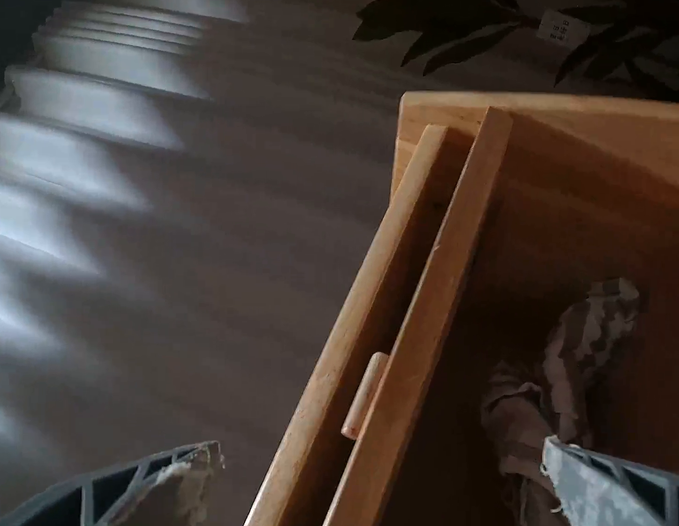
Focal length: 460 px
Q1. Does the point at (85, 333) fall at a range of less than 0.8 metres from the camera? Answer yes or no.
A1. No

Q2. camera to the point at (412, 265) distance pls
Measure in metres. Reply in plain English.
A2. In this image, the depth of the point at (412, 265) is roughly 0.267 metres.

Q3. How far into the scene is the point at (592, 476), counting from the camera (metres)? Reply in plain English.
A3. The camera is separated from the point at (592, 476) by 0.077 metres.

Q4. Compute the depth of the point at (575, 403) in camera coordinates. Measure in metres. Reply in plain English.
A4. From where the picture was taken, the point at (575, 403) is about 0.284 metres away.

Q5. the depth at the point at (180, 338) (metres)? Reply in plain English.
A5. The point at (180, 338) sits 1.128 metres from the camera.

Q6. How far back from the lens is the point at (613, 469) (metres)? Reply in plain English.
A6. The estimated depth of the point at (613, 469) from the camera is 0.076 metres.

